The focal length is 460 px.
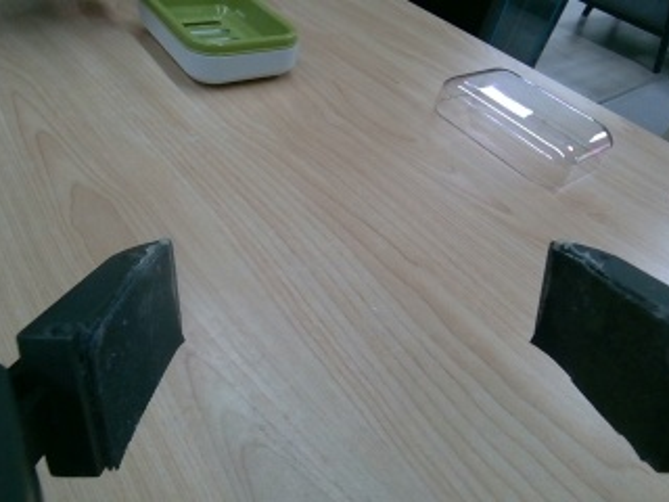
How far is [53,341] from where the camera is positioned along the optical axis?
0.200 ft

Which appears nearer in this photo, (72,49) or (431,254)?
(431,254)

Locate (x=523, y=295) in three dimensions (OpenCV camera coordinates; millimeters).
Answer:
(105, 25, 253)

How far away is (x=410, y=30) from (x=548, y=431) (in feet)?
1.557

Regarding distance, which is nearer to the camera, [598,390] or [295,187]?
[598,390]

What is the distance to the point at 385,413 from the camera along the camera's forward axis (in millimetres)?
190

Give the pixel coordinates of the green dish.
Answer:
(220, 36)

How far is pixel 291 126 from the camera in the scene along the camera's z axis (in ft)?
1.098

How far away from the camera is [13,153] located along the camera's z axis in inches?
10.35

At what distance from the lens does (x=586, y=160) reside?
0.347m

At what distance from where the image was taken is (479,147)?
0.361 metres

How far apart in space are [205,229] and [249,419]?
0.362 ft

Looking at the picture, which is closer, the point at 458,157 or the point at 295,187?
the point at 295,187

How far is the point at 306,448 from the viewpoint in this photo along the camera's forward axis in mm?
175

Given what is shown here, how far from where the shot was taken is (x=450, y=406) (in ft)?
0.648

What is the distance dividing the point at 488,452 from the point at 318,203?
0.162 m

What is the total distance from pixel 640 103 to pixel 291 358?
8.762 ft

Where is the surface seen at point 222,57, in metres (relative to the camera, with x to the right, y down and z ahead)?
(-0.083, -0.143, 0.335)
